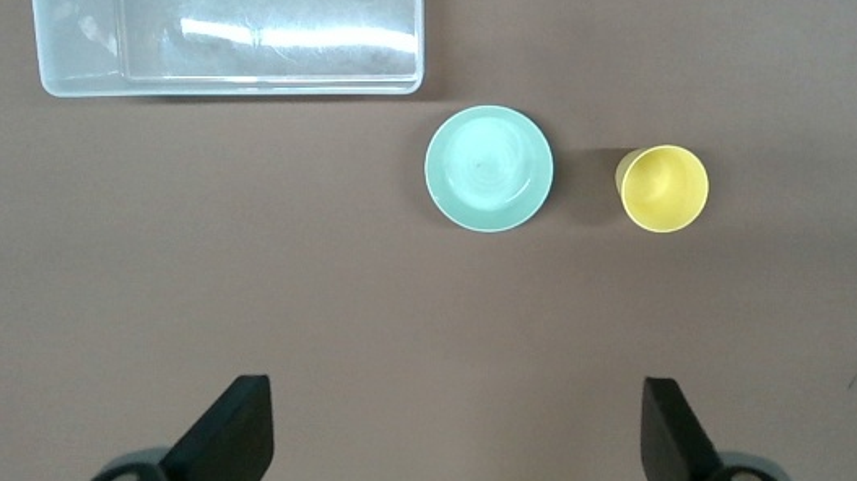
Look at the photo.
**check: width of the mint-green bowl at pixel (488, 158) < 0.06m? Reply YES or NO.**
NO

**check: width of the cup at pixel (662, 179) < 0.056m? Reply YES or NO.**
NO

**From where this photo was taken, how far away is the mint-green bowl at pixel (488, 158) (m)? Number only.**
0.630

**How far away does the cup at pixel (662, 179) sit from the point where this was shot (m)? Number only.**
0.620

